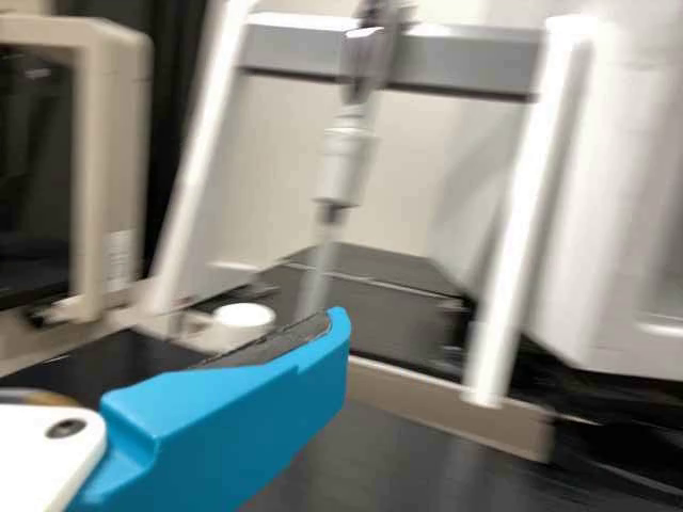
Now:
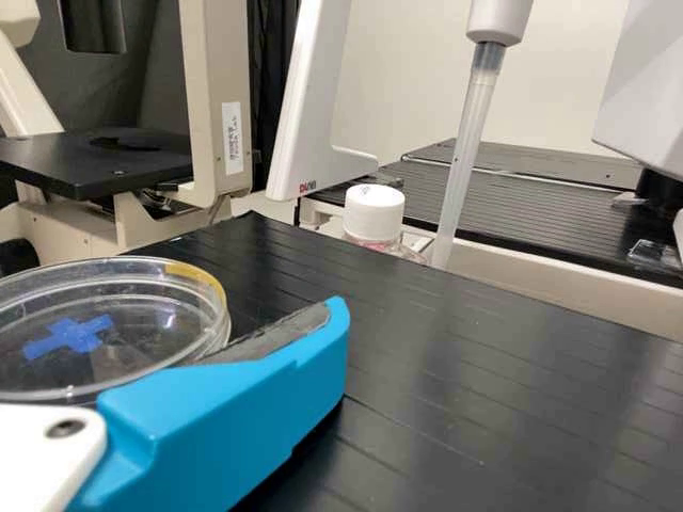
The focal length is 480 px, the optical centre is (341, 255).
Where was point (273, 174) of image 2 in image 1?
[156, 290]
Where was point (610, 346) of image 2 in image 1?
[416, 440]
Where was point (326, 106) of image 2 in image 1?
[207, 231]
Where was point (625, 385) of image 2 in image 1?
[420, 471]
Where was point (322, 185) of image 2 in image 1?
[204, 296]
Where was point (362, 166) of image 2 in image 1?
[242, 277]
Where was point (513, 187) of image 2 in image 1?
[366, 294]
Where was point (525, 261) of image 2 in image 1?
[368, 367]
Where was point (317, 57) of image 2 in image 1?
[199, 194]
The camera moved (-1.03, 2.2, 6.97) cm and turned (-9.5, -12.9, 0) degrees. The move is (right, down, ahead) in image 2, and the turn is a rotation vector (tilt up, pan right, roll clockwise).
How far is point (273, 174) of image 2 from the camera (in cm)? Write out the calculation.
In image 1: (156, 290)
Lens distortion: small
With the camera's turn undone = (156, 290) rotated by (9.5, 12.9, 0) degrees = (272, 210)
Parallax in y = 210 - 174 = 36 px
Pixels from centre = 210 - 255 = -45 px
Depth = (focal length * move down - pixels from centre * move ahead) / parallax = (480 * 2.2 - (-45) * 6.97) / 36 = (1056 - (-313.65)) / 36 = 1369.65 / 36 = 38.0 cm
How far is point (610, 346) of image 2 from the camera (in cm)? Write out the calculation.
In image 1: (416, 440)
Lens distortion: small
With the camera's turn undone = (416, 440) rotated by (9.5, 12.9, 0) degrees = (526, 361)
Parallax in x = 526 - 610 = -84 px
Pixels from centre = 526 - 341 = 185 px
Depth = (focal length * move right - pixels from centre * move ahead) / parallax = (480 * (-1.03) - 185 * 6.97) / (-84) = (-494.4 - 1289.45) / (-84) = -1783.85 / (-84) = 21.2 cm
